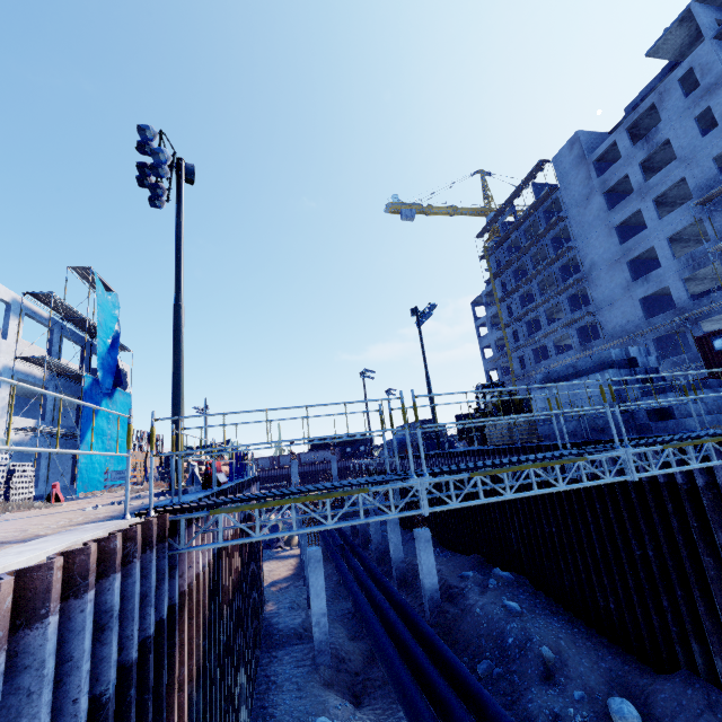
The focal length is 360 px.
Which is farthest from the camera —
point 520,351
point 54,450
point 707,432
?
point 520,351

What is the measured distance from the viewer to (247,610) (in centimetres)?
1271

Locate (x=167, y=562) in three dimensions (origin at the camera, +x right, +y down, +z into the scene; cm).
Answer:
(-256, 267, 478)

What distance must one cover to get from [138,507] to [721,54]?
1817 inches

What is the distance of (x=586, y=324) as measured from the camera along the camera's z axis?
41.1m

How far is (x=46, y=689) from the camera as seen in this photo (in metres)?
2.35

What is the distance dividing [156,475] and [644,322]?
169ft

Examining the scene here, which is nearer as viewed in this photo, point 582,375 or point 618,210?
point 582,375

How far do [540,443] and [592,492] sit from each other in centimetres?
293

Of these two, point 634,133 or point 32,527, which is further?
point 634,133

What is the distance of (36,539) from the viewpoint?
3652mm

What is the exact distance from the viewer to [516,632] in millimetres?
12648

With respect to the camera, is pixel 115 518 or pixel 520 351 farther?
pixel 520 351

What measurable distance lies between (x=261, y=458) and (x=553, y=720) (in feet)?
213

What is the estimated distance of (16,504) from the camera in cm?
1245

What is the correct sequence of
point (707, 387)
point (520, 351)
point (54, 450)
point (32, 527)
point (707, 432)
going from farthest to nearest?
point (520, 351) → point (707, 387) → point (707, 432) → point (32, 527) → point (54, 450)

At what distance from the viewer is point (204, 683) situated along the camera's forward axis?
21.0 feet

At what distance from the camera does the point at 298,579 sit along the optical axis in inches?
1094

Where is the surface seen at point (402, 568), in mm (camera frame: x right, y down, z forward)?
(2351, 11818, 20609)

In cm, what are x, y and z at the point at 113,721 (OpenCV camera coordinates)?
(-216, 315, 315)

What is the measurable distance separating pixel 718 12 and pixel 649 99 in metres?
6.40

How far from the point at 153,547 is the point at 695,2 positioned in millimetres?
49265

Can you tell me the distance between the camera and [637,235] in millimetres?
34375
